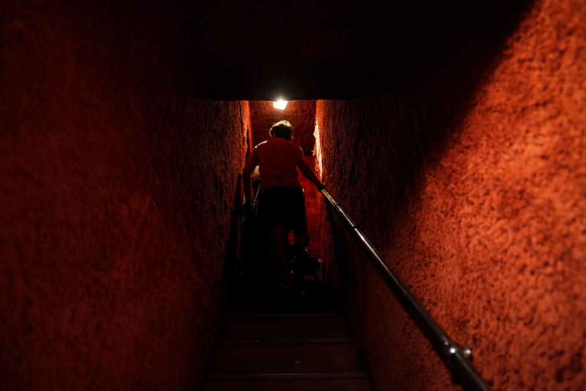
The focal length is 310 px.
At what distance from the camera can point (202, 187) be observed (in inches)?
67.9

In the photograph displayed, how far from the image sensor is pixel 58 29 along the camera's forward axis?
610mm

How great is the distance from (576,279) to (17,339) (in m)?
0.87

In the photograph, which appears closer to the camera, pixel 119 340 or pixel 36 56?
pixel 36 56

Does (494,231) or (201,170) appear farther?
(201,170)

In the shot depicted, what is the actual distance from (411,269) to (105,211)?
100cm

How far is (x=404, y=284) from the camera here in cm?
109

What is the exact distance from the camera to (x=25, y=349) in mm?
493

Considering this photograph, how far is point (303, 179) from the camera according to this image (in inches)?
200

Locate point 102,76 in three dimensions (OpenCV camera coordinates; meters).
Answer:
(-0.46, -0.29, 0.76)

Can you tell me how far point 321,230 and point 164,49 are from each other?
322 cm

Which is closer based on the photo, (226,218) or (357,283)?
(357,283)

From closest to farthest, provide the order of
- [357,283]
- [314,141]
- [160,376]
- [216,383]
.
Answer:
[160,376] → [216,383] → [357,283] → [314,141]

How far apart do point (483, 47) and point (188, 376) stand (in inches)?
61.3

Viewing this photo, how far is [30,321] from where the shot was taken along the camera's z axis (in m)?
0.51

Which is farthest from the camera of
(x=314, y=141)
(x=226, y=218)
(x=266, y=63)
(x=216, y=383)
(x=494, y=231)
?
(x=314, y=141)

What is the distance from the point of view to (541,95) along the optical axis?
1.91ft

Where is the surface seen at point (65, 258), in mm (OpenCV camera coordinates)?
(-431, 120, 597)

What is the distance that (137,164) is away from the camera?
3.01 feet

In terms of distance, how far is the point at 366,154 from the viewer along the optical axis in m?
1.85

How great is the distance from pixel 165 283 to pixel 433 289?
2.92ft

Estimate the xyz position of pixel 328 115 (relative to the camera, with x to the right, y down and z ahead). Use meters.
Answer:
(0.39, -0.87, 3.44)

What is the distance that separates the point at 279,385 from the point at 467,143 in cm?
144
